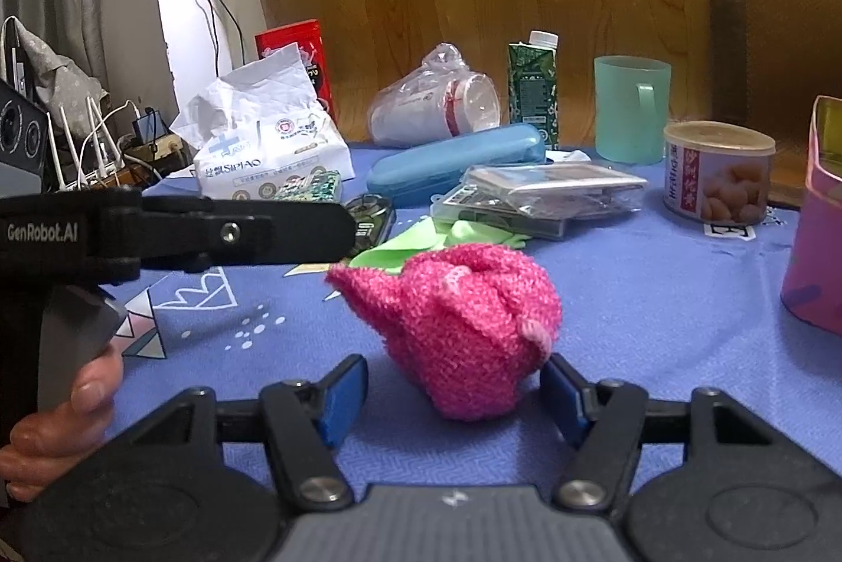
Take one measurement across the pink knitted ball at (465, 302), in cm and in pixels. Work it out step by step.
Physical size ≈ 5.5 cm
Endpoints: (394, 362), (523, 254)
Size in pixels = √((523 − 394)² + (362 − 254)²) = 168 px
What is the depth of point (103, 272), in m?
0.08
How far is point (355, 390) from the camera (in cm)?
12.1
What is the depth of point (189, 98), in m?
0.72
